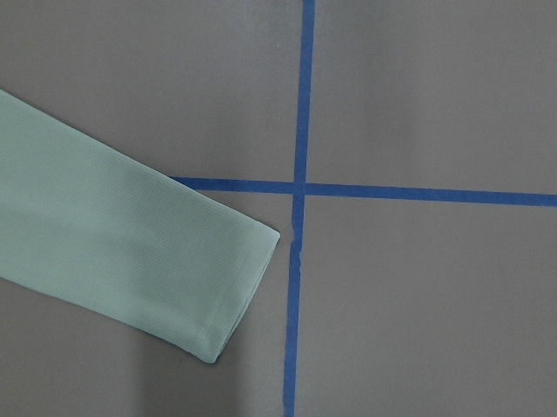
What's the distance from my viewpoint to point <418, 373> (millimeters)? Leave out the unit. 339
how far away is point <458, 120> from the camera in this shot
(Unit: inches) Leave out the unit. 13.2
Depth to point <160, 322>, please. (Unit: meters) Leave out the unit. 0.341
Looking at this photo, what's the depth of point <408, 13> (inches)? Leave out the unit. 13.2
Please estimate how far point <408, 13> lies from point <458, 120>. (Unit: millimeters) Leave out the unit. 99
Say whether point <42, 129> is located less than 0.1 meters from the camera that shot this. No.
